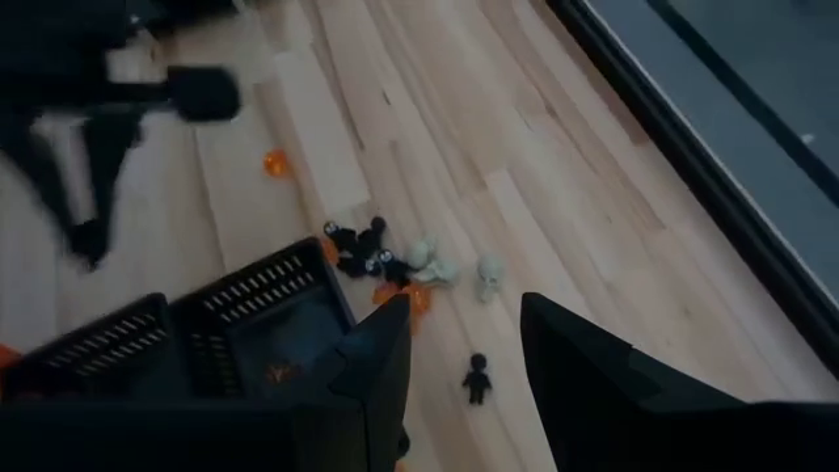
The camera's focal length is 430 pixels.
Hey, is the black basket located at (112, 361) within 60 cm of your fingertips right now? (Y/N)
Y
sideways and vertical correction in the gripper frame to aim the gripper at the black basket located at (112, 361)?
left by 24.1 cm; down by 13.9 cm
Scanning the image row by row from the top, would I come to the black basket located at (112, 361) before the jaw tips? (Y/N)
N
